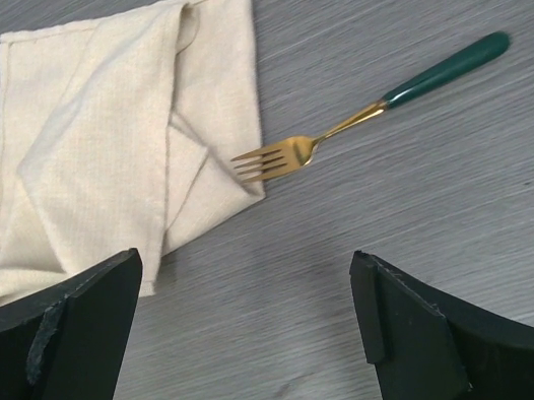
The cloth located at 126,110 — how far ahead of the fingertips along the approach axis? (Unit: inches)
6.5 inches
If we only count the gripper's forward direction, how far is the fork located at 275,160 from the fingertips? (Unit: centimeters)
12.7 centimeters
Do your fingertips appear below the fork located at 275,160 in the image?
Yes
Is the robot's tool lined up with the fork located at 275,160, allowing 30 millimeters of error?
No
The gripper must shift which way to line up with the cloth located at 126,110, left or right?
Left
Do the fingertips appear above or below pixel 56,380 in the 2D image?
Above
